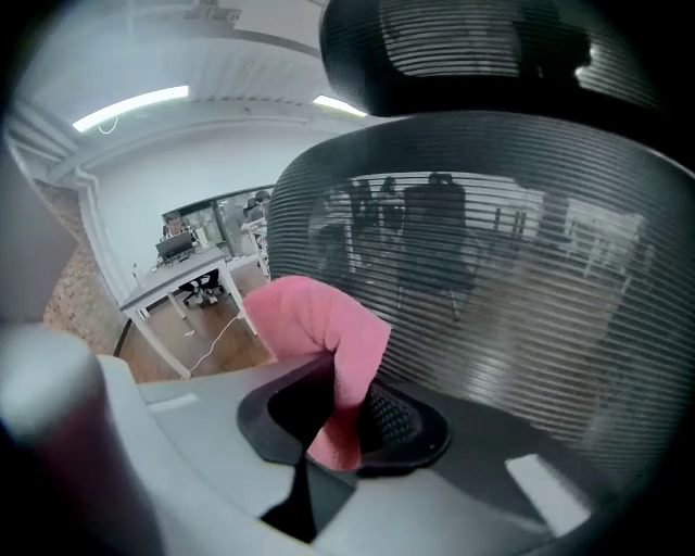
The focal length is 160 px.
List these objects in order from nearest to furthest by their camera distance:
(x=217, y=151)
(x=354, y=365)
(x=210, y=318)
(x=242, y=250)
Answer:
(x=354, y=365) → (x=210, y=318) → (x=217, y=151) → (x=242, y=250)

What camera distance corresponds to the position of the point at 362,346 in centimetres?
9.5

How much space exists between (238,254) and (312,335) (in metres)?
3.75

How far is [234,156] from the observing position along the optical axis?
89.92 inches

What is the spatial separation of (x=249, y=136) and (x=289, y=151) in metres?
0.92

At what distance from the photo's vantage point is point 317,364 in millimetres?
83

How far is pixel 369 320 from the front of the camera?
0.334 feet

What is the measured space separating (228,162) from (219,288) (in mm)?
2283

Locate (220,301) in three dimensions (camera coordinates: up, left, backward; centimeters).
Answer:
(-35.5, 167.3, -183.5)

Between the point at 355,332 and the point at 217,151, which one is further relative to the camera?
the point at 217,151

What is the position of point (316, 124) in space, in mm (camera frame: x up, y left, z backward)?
(3063, 644, -2628)

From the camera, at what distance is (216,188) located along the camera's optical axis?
90.31 inches

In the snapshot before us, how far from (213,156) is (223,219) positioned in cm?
118.9

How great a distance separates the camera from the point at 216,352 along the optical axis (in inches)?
44.64

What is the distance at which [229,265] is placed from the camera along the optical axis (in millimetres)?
2797

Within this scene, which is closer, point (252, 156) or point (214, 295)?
point (214, 295)

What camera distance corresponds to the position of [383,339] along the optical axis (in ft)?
0.32

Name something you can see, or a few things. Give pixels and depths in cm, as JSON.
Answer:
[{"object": "pink cloth", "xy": [320, 337], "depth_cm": 10.1}]
